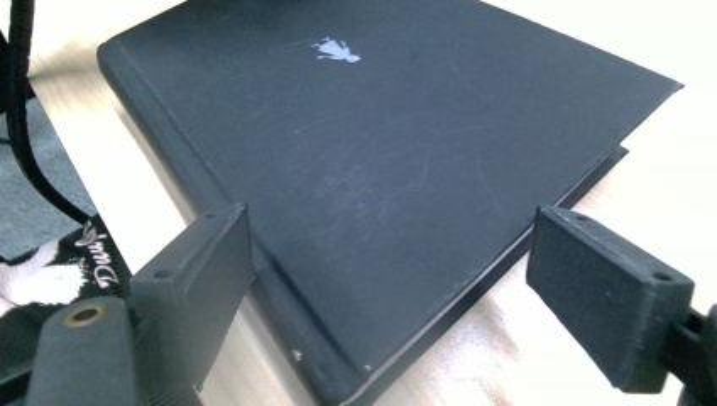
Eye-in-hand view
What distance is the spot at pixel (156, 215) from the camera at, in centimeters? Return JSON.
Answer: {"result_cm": 16.9}
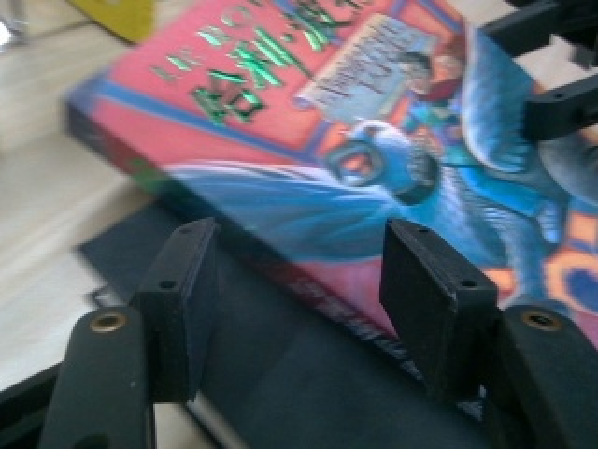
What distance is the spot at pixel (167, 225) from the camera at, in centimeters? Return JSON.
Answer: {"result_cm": 12.6}
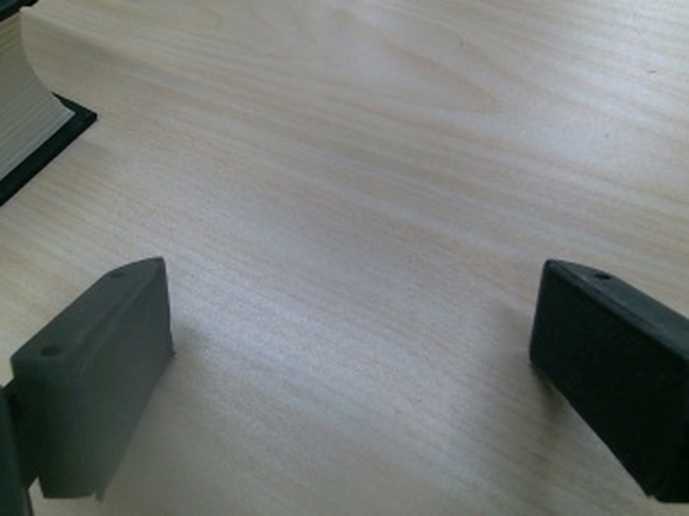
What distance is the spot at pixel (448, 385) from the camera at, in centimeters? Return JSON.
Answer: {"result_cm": 10.3}
